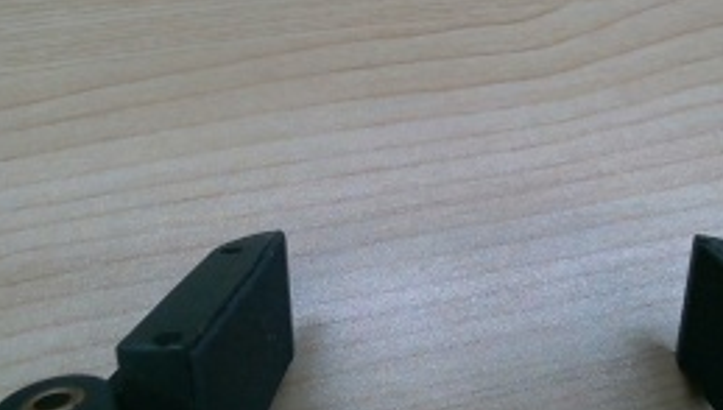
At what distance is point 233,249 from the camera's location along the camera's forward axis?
8.9 cm

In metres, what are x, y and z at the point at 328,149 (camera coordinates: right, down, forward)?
(-0.007, -0.012, 0.133)

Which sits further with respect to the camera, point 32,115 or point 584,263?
point 32,115

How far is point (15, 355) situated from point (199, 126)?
5.7 cm

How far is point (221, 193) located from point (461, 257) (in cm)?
5.1

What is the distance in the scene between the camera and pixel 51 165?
13.7 cm

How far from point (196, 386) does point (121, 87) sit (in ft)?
0.332

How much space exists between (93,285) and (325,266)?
0.044m

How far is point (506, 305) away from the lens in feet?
0.362

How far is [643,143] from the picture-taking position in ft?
0.415

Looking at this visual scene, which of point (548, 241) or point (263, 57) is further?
point (263, 57)

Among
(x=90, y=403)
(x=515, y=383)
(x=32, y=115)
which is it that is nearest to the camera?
(x=90, y=403)

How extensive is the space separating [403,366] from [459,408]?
1.2 centimetres

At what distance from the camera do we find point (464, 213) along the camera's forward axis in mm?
122

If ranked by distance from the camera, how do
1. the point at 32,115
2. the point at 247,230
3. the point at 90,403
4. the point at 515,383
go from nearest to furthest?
the point at 90,403 → the point at 515,383 → the point at 247,230 → the point at 32,115

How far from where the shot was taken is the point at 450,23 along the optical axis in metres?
0.150

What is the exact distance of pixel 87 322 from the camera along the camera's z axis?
4.60 inches

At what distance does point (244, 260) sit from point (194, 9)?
0.320 ft

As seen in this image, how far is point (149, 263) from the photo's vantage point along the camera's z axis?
122 millimetres

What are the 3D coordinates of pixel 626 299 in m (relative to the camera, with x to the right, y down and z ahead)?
(0.050, 0.018, 0.109)

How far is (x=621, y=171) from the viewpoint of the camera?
0.405 ft

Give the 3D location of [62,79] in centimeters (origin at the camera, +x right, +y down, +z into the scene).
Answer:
(-6.8, -2.9, 15.0)
